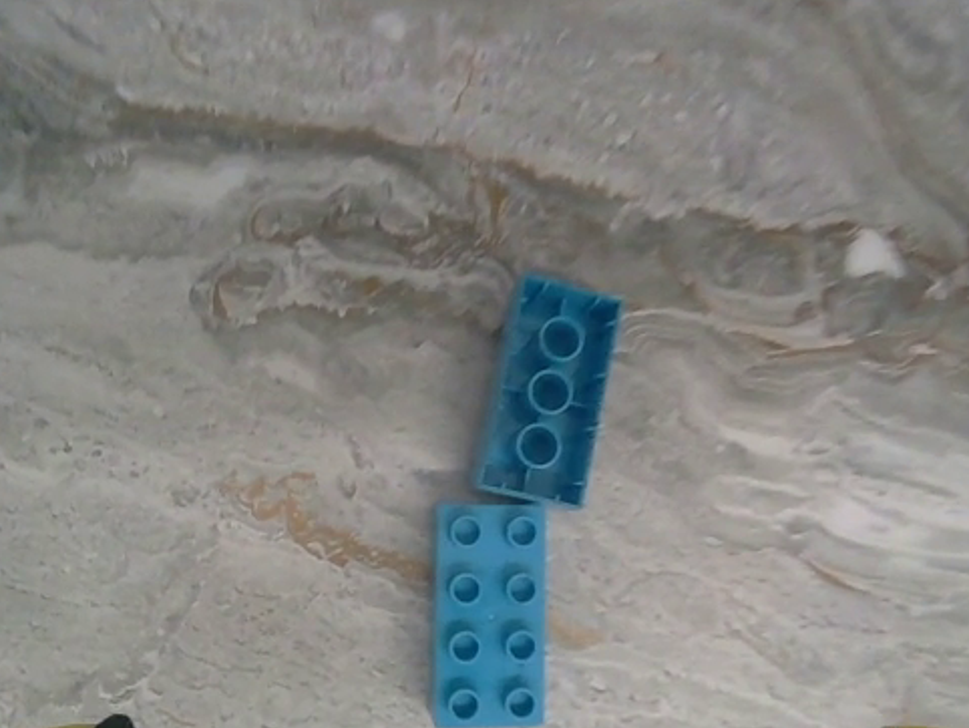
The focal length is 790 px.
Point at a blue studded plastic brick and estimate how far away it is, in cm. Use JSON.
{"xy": [491, 592], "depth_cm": 22.6}
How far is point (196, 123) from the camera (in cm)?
23.8
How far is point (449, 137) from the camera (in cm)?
25.1
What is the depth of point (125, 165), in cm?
23.4
